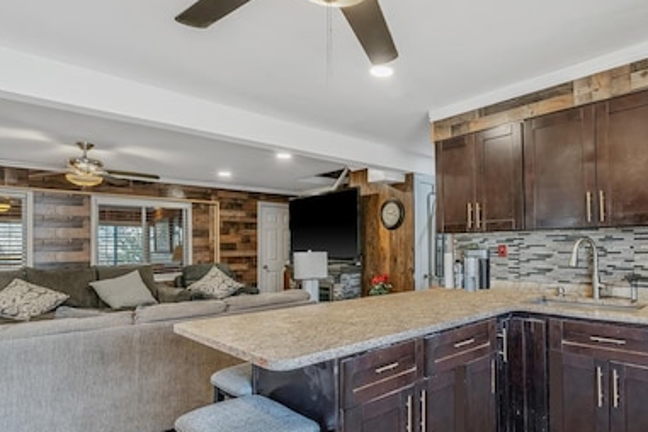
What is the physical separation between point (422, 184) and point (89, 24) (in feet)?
13.4

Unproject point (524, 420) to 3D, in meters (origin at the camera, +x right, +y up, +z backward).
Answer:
(1.20, -1.22, -2.26)

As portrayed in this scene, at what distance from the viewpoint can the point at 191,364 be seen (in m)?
3.24

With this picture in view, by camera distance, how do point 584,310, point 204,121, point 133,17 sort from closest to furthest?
point 584,310
point 133,17
point 204,121

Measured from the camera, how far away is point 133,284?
644cm

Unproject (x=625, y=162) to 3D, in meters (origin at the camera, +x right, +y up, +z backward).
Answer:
(1.83, 0.33, -2.24)

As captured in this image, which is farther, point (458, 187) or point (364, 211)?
point (364, 211)

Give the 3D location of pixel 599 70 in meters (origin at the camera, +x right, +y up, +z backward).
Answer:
(1.77, 0.94, -2.44)

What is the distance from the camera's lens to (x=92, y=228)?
7.11 metres

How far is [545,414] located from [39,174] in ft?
22.6

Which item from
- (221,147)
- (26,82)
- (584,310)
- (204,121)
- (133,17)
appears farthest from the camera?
(221,147)

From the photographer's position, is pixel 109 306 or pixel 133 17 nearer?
pixel 133 17

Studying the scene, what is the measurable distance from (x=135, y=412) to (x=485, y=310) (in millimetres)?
2383

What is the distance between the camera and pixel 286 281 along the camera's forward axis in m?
8.65

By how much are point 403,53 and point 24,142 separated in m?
4.43

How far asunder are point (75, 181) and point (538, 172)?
200 inches

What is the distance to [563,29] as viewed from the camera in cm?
216

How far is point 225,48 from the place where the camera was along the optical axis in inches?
107

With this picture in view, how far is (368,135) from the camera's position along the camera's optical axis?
4522 mm

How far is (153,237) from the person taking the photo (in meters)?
7.72

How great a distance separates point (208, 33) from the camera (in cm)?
253

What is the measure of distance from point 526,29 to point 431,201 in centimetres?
371

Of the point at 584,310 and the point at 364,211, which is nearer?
the point at 584,310
